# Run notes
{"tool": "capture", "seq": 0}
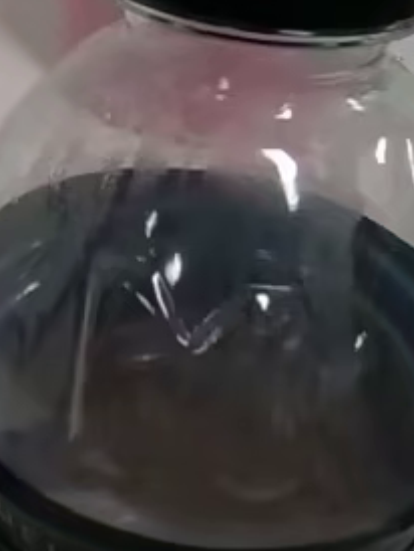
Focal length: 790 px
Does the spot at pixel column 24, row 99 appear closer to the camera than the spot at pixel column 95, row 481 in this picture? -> no
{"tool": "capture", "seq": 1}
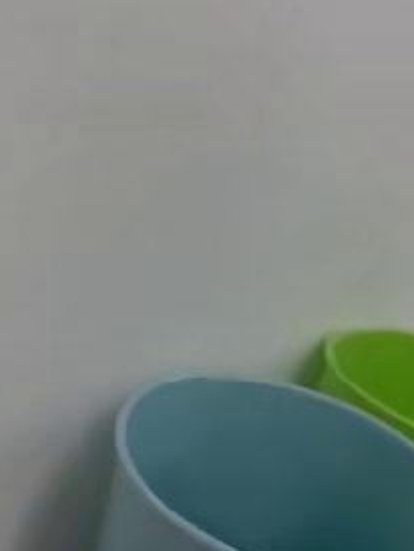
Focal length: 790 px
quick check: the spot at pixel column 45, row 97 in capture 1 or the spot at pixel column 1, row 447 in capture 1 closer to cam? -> the spot at pixel column 45, row 97 in capture 1
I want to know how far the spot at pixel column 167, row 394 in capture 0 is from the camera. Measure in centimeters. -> 7.7 cm
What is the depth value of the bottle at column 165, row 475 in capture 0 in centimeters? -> 7.7 cm
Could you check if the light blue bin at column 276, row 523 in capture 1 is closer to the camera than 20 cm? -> no
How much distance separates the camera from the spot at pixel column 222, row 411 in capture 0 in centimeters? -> 7.7 cm
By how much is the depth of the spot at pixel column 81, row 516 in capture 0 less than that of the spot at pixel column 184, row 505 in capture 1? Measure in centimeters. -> 37.8 cm
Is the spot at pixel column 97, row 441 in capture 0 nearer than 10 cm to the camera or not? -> yes
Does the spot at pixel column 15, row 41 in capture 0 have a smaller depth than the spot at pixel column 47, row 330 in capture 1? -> no
